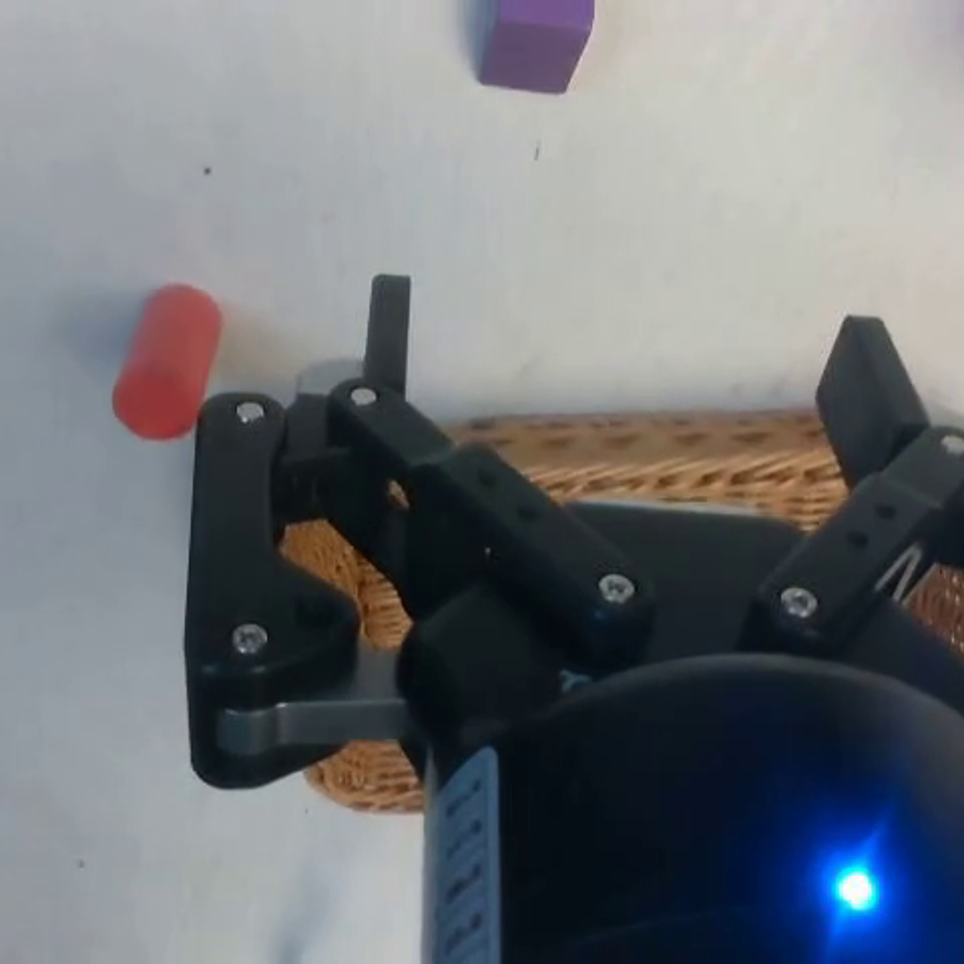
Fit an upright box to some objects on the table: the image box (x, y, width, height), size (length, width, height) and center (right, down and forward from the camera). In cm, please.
red cylinder: [112, 285, 111, 155]; [2.7, 2.6, 6.2]; [-10.8, -4.5, 42.6] cm

